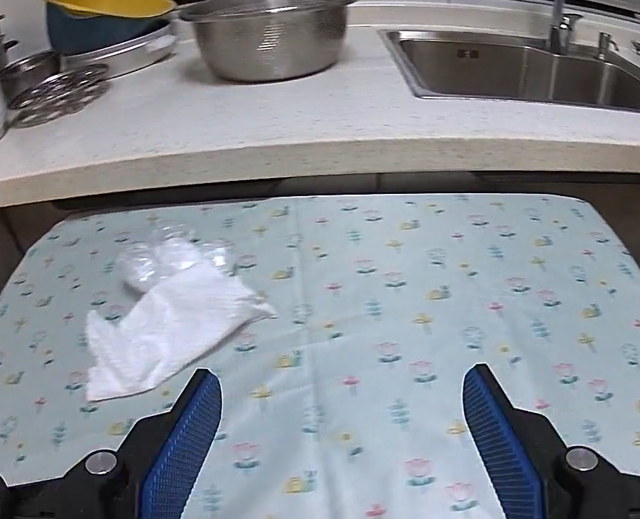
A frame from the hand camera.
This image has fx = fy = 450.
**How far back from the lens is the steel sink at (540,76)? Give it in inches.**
I'd say 32.4 inches.

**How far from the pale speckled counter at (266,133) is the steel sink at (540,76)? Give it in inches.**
It's about 27.5 inches.

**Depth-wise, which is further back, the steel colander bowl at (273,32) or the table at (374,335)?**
the steel colander bowl

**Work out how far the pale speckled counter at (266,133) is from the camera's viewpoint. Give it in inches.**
Approximately 18.3 inches.

